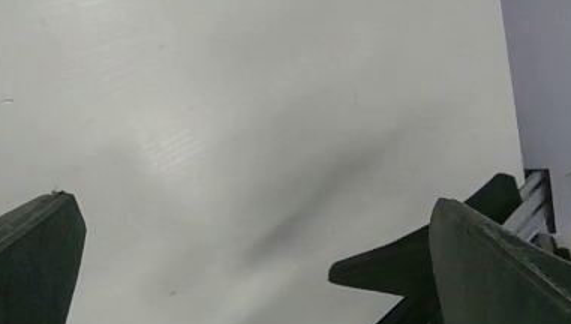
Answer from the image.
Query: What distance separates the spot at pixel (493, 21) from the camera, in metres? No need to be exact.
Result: 0.76 metres
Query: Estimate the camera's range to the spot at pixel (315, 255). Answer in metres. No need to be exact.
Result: 0.55 metres
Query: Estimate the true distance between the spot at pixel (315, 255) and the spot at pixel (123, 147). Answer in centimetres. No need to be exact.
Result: 21 centimetres
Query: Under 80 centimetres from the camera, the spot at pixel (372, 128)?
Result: Yes
